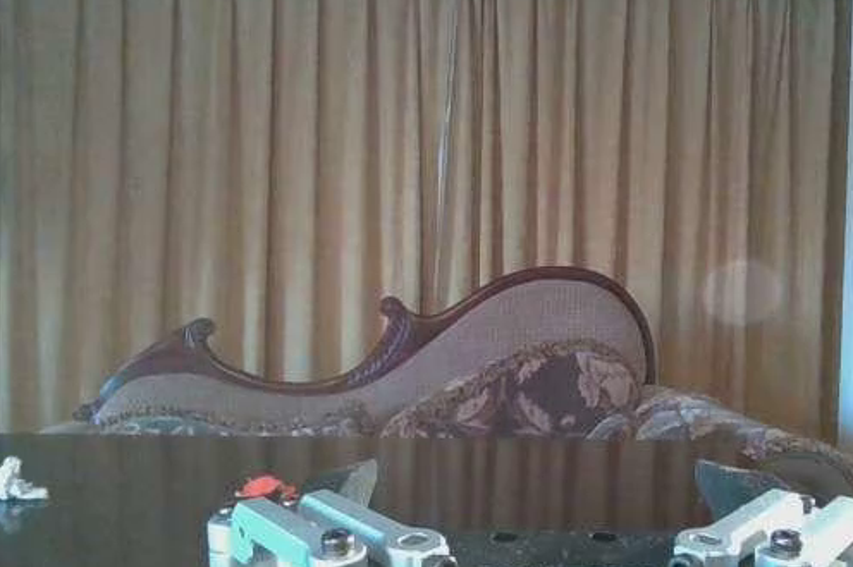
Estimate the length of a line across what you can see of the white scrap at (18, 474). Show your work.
Actual size ≈ 3.7 cm
Endpoints: (18, 457), (18, 500)
Size in the image = 500 − 457 = 43 px
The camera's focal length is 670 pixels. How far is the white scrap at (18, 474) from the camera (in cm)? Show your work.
Depth = focal length × actual size ÷ size in the image = 670 × 3.7 ÷ 43 = 57.7 cm
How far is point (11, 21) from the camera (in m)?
2.366
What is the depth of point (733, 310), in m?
2.677
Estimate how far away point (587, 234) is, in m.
2.641
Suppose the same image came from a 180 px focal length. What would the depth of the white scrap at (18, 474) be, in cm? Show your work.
Depth = focal length × actual size ÷ size in the image = 180 × 3.7 ÷ 43 = 15.5 cm
